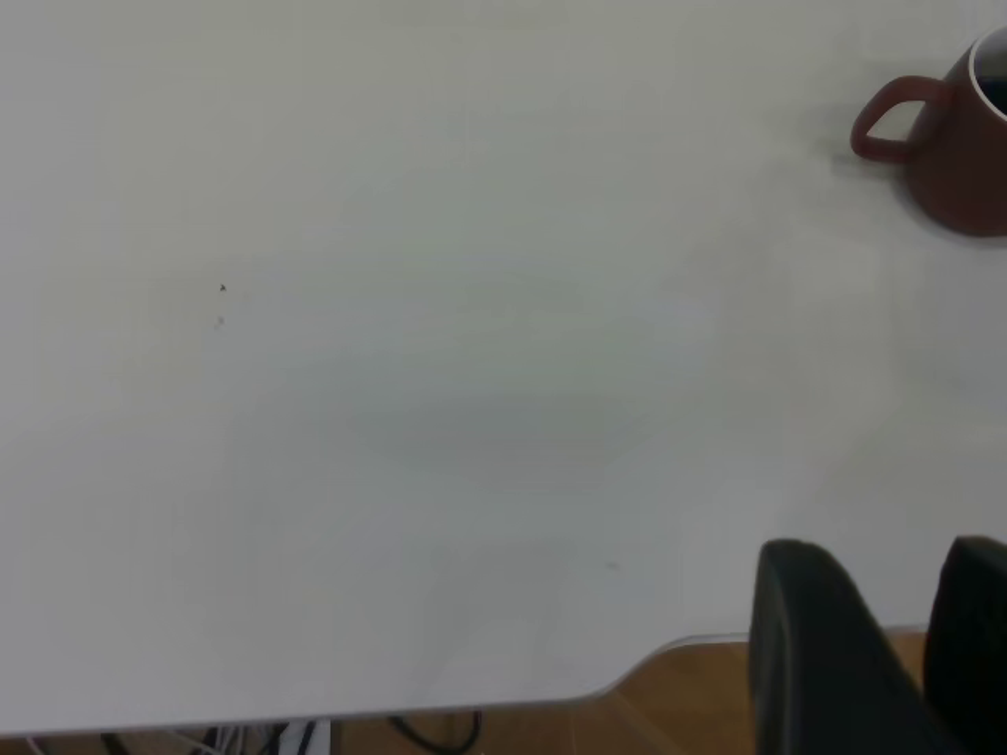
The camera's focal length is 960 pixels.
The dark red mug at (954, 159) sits five hundred twenty-five millimetres from the camera.
